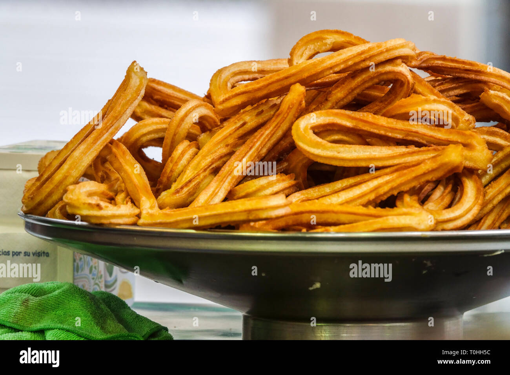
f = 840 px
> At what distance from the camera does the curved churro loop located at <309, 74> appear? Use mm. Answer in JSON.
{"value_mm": 555}
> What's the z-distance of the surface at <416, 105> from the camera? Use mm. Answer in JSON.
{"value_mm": 551}
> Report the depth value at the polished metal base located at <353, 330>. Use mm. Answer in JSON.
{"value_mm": 533}
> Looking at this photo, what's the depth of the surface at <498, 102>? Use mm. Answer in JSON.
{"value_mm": 579}
